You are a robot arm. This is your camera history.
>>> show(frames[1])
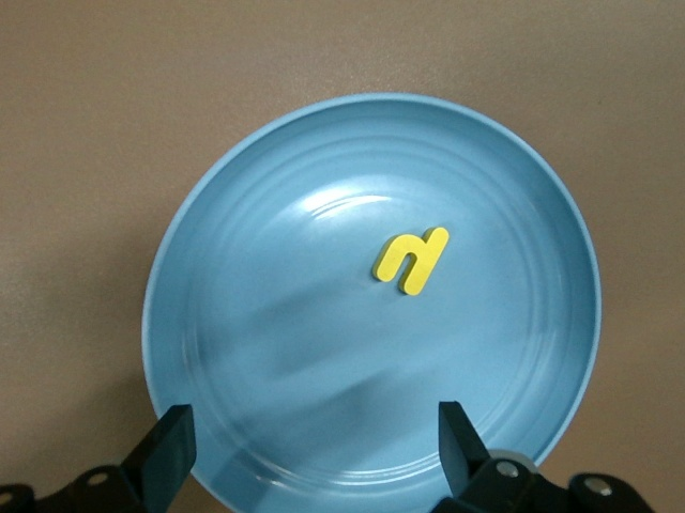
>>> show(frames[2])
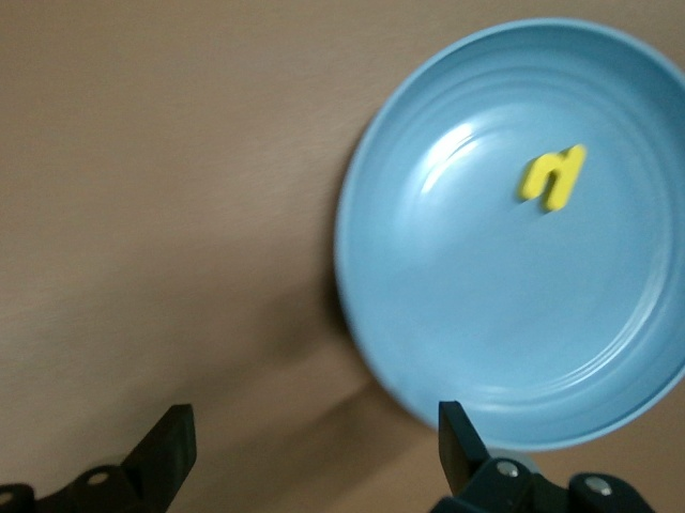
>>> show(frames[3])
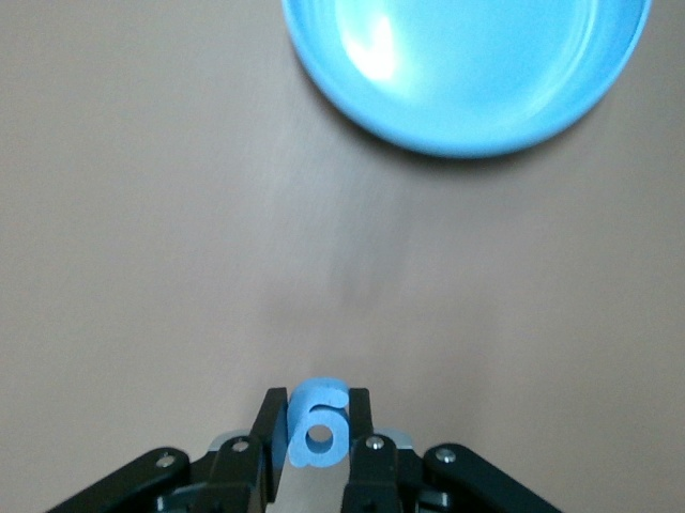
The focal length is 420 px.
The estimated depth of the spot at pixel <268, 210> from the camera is 24 cm.
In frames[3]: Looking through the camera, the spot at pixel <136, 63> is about 25 cm away.
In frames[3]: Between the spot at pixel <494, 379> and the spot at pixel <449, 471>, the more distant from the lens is the spot at pixel <494, 379>.
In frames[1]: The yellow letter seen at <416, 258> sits 19 cm from the camera.
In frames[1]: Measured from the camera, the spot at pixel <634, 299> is 22 cm away.
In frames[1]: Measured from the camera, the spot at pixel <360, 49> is 18 cm away.
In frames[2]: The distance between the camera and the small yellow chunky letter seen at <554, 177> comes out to 20 cm.
